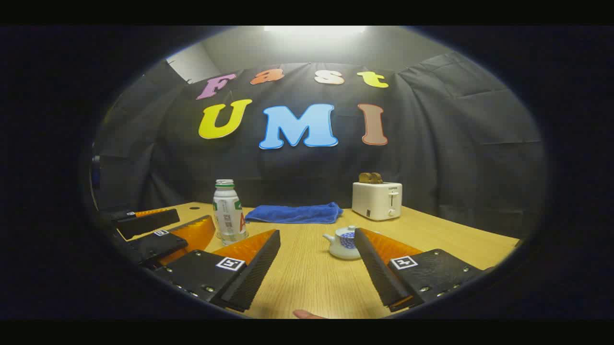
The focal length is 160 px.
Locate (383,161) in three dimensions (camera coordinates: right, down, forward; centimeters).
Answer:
(37.4, -8.7, 69.2)

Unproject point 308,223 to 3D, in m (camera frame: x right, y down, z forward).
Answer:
(0.001, 0.180, 0.493)

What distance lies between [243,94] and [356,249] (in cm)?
100.3

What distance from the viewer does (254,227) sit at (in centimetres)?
43.1

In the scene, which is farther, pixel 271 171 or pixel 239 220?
pixel 271 171

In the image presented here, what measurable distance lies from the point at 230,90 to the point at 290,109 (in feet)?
1.587

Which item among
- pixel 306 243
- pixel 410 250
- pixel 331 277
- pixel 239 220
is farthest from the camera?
pixel 306 243

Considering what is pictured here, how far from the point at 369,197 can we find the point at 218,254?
505 millimetres

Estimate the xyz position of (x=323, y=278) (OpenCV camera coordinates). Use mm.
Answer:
(25, 187, 194)

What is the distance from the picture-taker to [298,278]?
194 mm

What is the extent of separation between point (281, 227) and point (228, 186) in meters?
0.264

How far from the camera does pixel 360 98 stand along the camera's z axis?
727mm

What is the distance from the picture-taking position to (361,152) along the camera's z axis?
685 millimetres

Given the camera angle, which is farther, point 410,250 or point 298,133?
point 298,133

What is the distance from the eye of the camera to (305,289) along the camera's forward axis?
6.53 inches

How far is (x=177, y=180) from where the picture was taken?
60.2 cm

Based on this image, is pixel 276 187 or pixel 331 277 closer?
pixel 331 277

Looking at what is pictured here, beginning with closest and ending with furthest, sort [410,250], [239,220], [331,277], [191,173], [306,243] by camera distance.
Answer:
[410,250]
[331,277]
[239,220]
[306,243]
[191,173]

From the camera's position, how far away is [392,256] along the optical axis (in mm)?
79

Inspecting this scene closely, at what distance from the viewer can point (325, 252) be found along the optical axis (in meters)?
0.289

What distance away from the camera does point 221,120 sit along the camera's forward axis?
2.266 feet

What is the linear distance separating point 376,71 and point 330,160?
93.0cm

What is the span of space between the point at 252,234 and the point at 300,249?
0.157m
